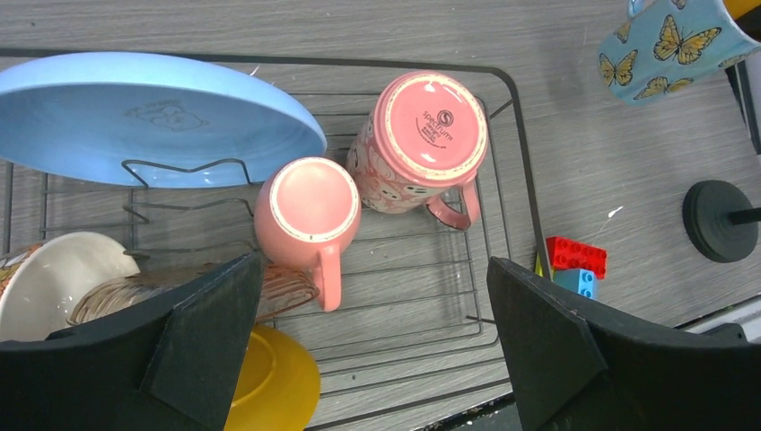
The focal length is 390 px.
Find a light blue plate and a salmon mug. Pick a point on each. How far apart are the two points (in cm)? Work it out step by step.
Light blue plate: pixel (101, 108), depth: about 23.6 cm
Salmon mug: pixel (418, 147), depth: about 26.8 cm
Gap in the image plane: about 19.9 cm
Depth gap = 26.8 - 23.6 = 3.2 cm
Straight-line distance = sqrt(gap in the image plane^2 + depth gap^2) = sqrt(19.9^2 + 3.2^2) = 20.2 cm
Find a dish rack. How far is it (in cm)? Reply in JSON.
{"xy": [387, 349], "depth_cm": 35.5}
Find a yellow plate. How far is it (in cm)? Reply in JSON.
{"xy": [275, 397], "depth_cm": 24.0}
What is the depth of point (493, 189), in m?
0.435
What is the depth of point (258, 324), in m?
0.313
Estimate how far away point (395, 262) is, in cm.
38.9
